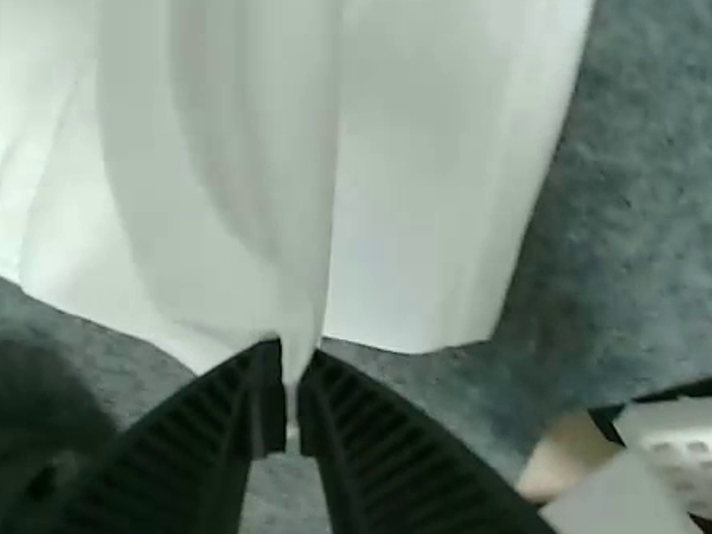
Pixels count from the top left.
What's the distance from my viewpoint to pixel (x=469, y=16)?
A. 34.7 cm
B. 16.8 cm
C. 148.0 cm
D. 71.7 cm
B
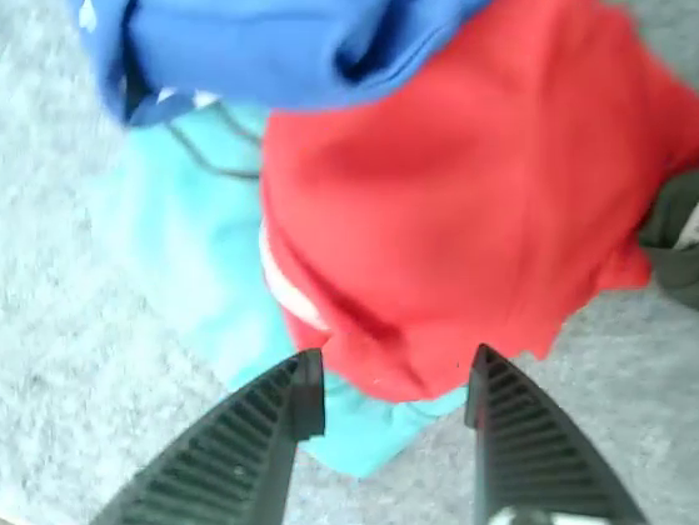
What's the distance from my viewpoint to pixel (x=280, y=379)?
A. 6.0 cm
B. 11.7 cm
B
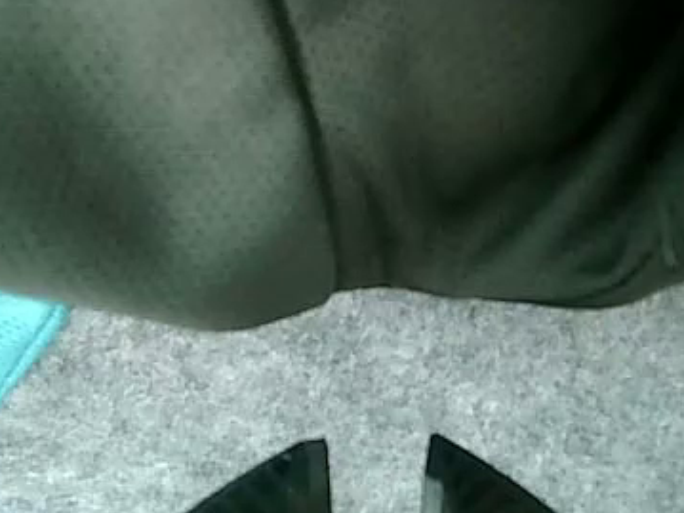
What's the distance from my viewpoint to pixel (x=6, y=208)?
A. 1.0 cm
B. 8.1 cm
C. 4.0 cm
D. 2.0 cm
B
